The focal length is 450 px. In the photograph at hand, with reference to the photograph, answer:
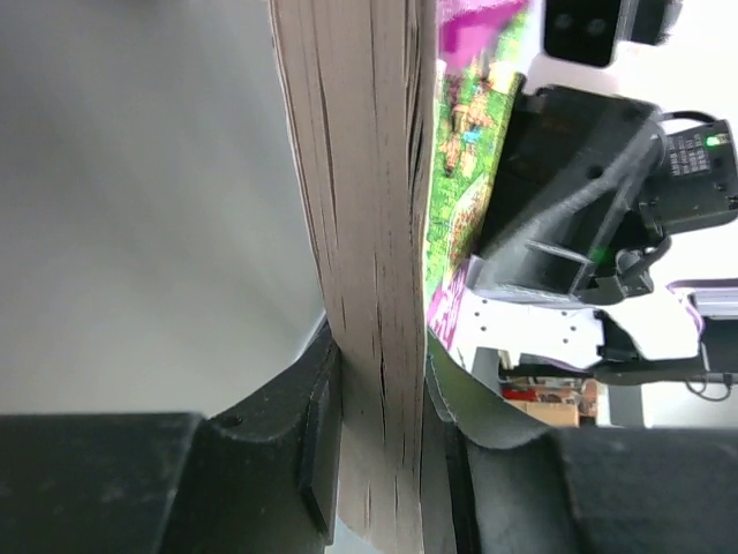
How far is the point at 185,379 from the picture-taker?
0.390 metres

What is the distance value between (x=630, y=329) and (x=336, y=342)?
18.01 inches

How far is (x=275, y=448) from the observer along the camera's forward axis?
0.054 metres

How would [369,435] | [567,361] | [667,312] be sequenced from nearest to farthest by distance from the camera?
[369,435], [667,312], [567,361]

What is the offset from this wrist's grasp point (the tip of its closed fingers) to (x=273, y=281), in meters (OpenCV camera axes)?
(-0.115, -0.015, 0.359)

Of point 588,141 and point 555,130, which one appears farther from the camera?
point 555,130

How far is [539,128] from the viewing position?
0.798 feet

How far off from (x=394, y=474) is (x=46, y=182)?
1.009ft

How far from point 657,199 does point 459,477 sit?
11.47 inches

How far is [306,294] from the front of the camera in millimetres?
564

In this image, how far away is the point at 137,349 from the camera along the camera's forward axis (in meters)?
0.351

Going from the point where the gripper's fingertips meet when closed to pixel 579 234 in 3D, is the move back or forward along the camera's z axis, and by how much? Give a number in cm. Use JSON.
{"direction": "forward", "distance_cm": 7.8}

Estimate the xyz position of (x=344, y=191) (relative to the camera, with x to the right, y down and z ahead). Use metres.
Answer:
(-0.006, -0.018, 0.093)

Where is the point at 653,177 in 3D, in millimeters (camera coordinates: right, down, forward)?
(173, -63, 278)

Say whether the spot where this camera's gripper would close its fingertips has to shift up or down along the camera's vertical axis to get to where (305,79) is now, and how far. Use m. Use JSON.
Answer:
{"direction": "up", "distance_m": 0.056}

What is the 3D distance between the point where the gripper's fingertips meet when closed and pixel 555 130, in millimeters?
162

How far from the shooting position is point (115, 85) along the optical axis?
1.131ft

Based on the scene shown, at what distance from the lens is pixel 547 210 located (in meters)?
0.198

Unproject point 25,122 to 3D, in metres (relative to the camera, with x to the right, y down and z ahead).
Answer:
(-0.225, -0.100, 0.288)

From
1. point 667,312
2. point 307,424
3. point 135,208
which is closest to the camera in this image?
point 307,424

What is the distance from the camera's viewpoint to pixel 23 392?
0.916 ft

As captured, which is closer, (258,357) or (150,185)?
(150,185)

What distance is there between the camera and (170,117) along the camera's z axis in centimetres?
38.9

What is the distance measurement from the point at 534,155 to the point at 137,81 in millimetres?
317

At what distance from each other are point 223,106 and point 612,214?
1.244 ft

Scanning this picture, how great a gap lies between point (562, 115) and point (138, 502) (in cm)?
25.7

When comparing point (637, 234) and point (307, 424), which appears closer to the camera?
point (307, 424)
